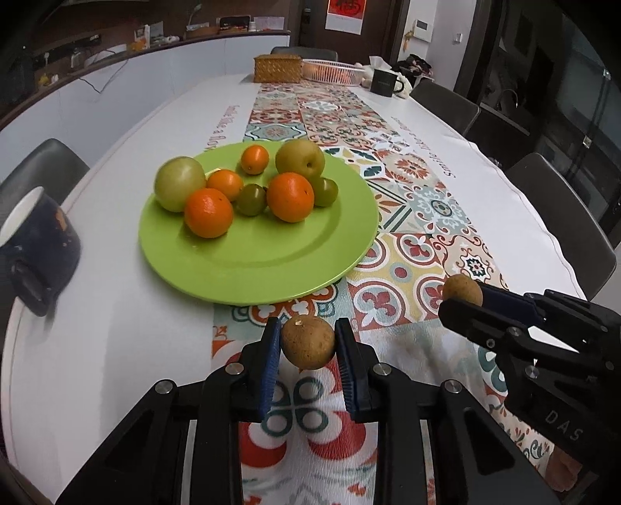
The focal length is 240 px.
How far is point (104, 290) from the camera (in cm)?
15.0
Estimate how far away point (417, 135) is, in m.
0.42
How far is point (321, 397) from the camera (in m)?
0.13
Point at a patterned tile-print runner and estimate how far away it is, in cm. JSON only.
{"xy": [408, 218], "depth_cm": 23.6}
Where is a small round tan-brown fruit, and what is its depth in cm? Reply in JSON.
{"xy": [307, 342], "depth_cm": 10.3}
